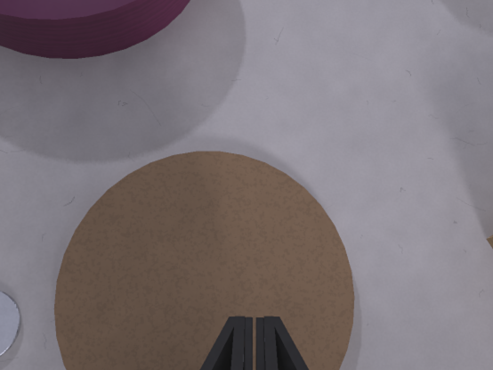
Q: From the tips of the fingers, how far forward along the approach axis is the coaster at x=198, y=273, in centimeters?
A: 2.6 cm from the fingertips.
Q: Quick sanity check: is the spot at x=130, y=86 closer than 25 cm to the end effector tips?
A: yes
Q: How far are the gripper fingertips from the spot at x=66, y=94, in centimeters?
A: Approximately 11.4 cm.
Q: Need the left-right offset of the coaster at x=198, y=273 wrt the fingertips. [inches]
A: Looks like 0.7 in left.
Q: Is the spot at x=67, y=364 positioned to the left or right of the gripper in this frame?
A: Confirmed: left.
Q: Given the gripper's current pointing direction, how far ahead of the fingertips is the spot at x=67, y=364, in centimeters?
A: 0.6 cm from the fingertips.
